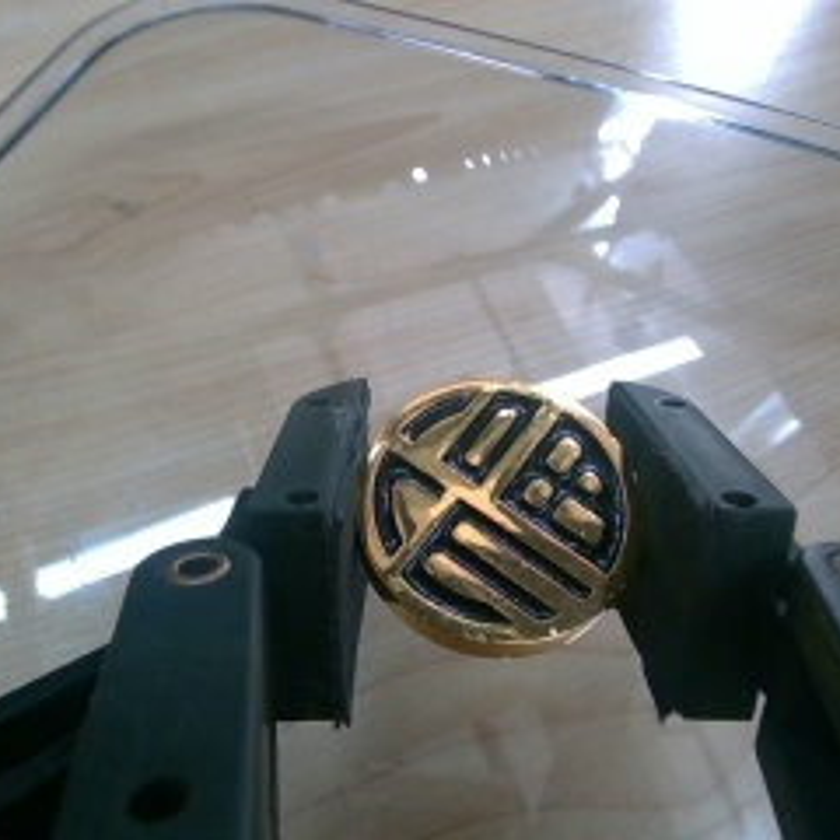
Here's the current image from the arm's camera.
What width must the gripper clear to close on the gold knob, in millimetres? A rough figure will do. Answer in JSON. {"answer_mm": 32}
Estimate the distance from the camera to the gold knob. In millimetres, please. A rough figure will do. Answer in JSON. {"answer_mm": 91}
